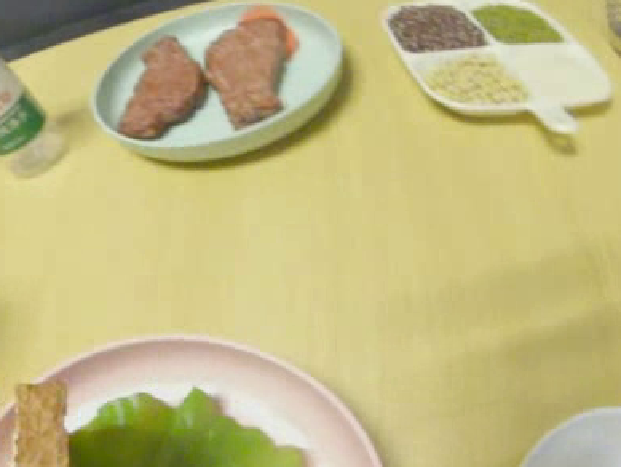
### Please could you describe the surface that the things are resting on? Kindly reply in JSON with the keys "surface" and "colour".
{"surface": "table", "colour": "yellow"}

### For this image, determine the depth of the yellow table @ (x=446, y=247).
Approximately 29.1 cm

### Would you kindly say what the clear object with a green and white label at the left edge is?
A plastic bottle

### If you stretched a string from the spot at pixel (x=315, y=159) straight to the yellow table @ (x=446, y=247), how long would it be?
Approximately 11.3 cm

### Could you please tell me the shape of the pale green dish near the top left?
Oval

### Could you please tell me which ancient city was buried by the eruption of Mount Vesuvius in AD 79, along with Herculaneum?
Pompeii

